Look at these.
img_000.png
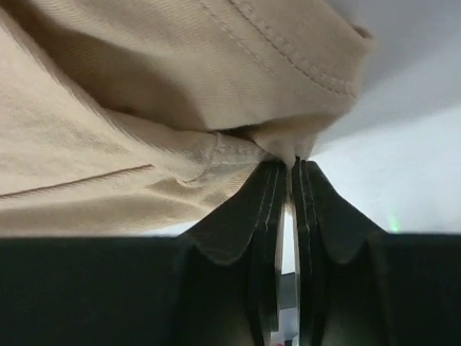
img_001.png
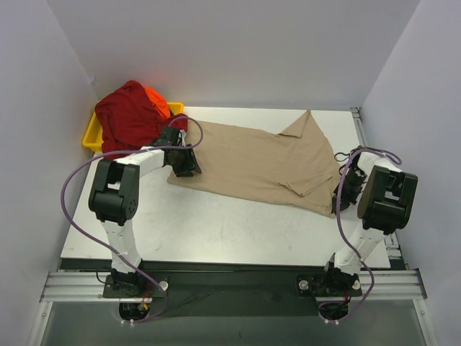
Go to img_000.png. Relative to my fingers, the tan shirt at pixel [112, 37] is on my left.
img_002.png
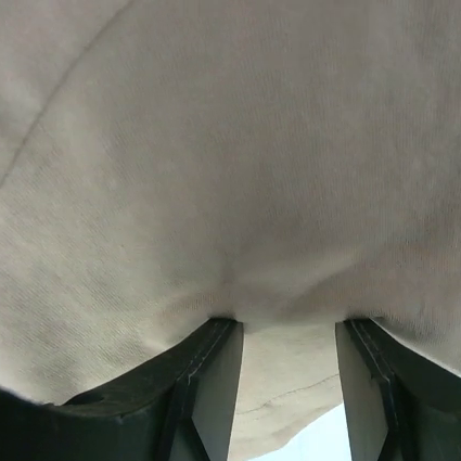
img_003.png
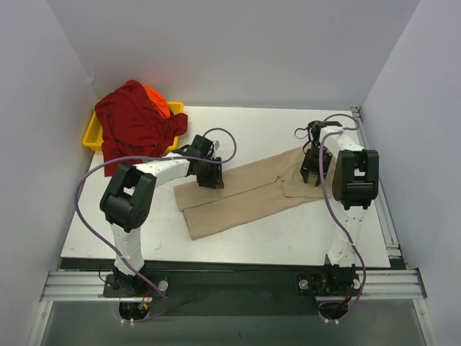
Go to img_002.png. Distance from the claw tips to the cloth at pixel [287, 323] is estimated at 0.5 in.
